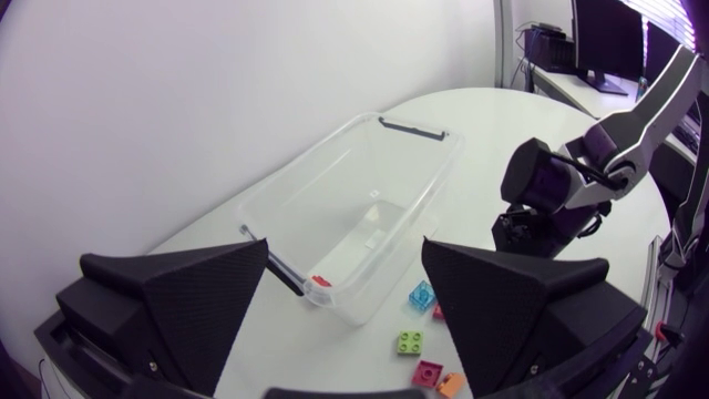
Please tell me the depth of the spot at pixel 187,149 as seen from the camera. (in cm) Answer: approx. 50.4 centimetres
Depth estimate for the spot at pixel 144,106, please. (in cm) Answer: approx. 39.6 centimetres
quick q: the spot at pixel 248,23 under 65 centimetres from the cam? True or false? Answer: true
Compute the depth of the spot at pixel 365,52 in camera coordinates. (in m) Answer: approx. 0.673 metres
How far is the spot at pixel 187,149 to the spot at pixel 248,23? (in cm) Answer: approx. 32.1 centimetres
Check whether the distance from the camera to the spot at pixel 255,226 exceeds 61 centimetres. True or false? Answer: false
